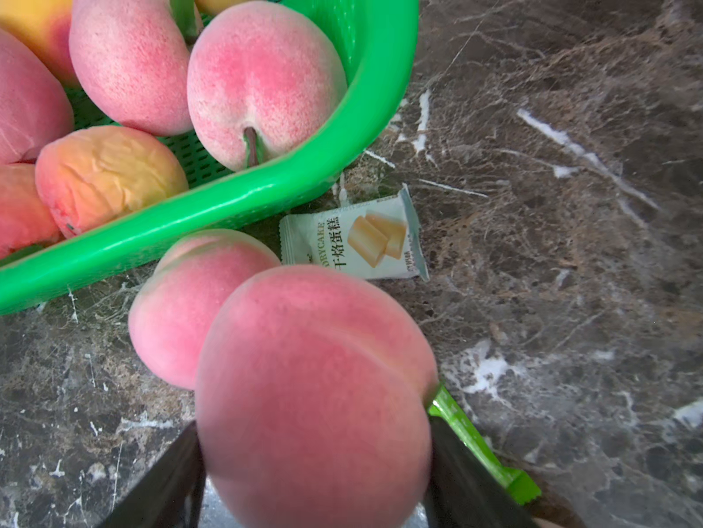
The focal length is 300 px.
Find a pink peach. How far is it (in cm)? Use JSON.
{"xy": [317, 395], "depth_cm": 6.7}
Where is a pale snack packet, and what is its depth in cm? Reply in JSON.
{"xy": [352, 240], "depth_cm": 17.4}
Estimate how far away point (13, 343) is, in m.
0.240
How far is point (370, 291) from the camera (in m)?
0.082
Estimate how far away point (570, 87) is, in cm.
17.3
